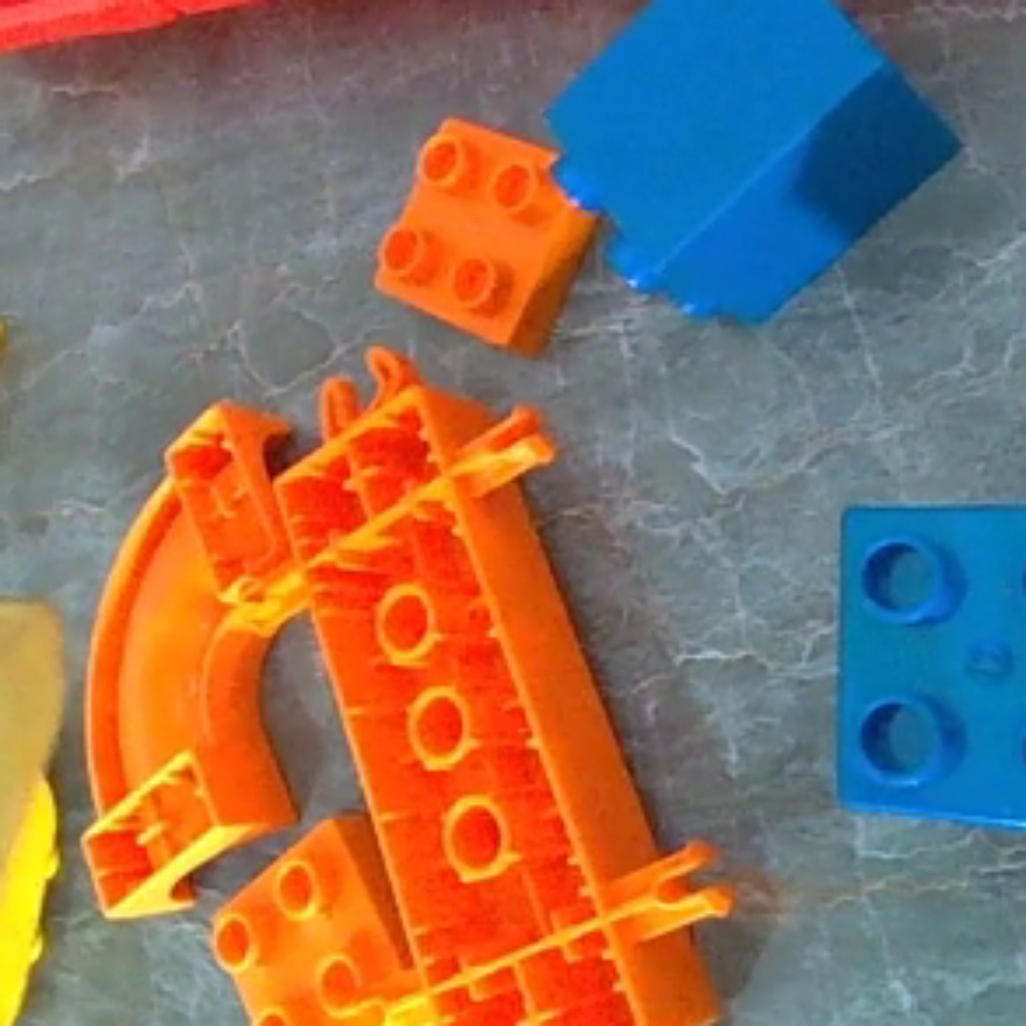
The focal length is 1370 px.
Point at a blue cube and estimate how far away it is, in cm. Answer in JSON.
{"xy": [754, 124], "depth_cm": 17.1}
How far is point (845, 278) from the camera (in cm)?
19.3
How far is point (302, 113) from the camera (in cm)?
26.5
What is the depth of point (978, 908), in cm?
16.8
